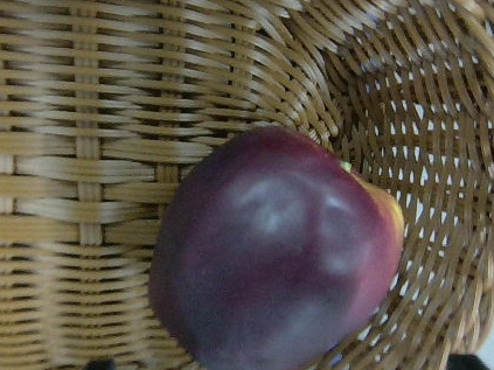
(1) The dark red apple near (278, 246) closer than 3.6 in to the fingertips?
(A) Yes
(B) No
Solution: (A) Yes
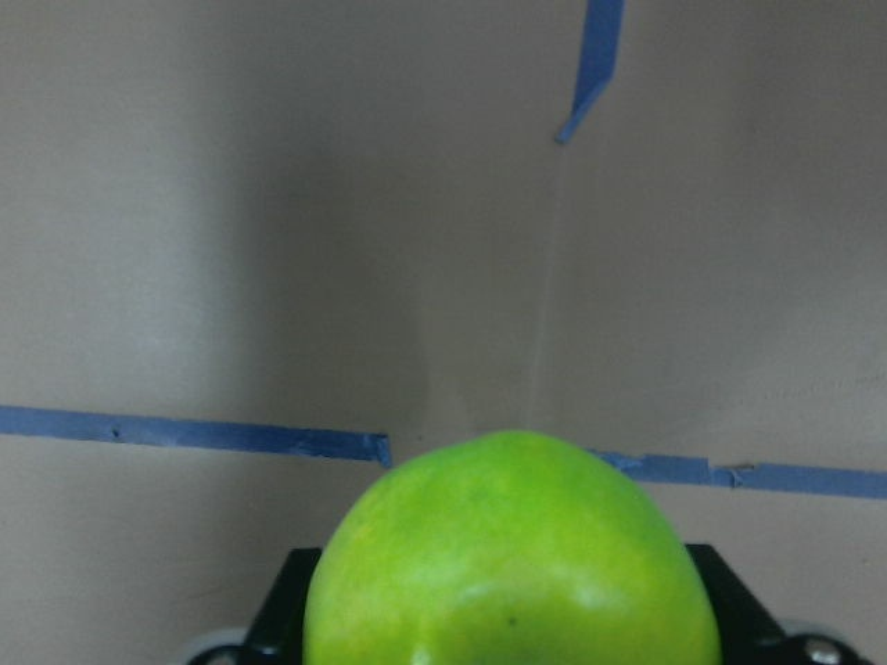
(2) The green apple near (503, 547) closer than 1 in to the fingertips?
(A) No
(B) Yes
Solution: (A) No
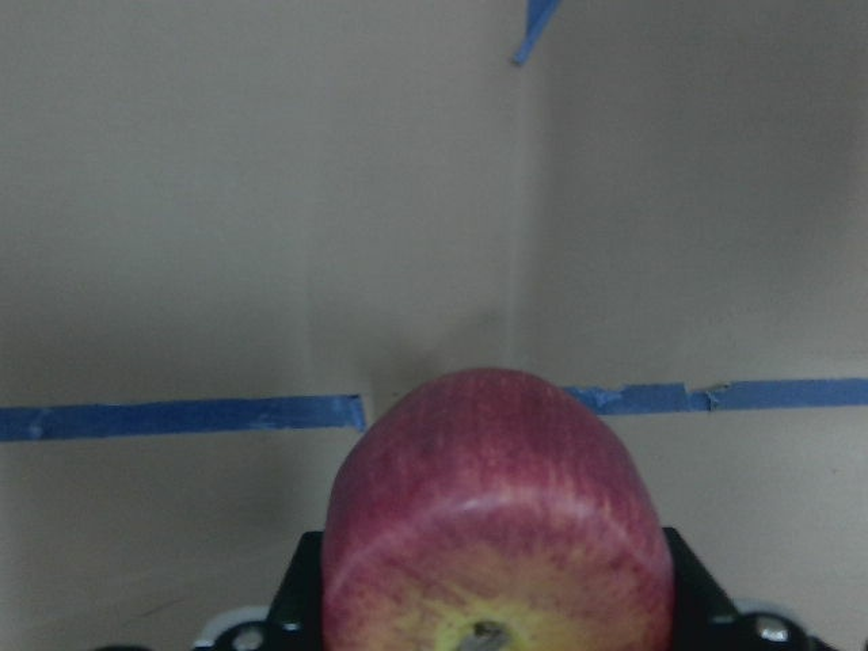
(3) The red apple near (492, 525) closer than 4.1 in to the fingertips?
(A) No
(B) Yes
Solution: (B) Yes
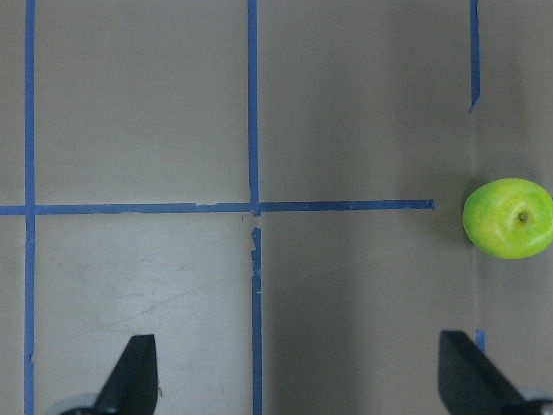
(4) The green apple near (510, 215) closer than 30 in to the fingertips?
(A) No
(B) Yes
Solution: (B) Yes
